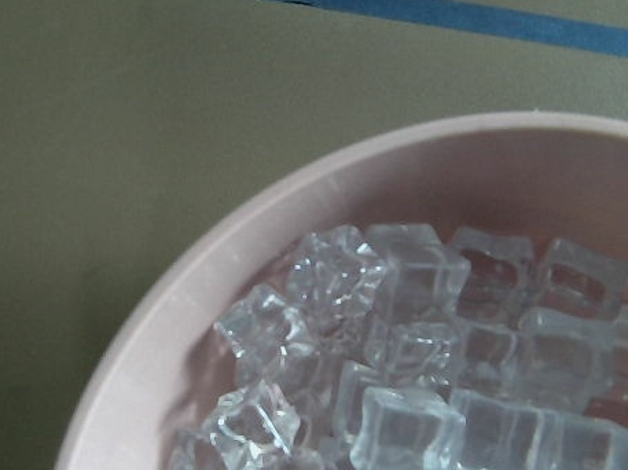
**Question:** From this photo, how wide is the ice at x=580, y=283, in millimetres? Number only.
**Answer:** 23

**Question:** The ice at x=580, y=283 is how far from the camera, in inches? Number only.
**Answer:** 7.2

